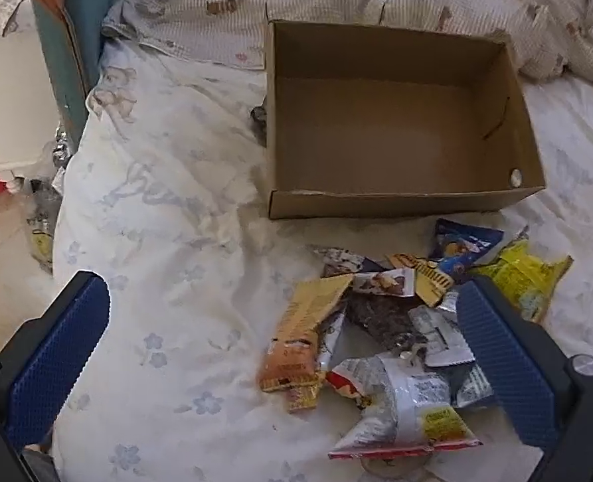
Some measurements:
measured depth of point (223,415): 29 cm
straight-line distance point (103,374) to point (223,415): 10 cm
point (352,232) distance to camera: 42 cm
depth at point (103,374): 30 cm
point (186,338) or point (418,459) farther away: point (186,338)
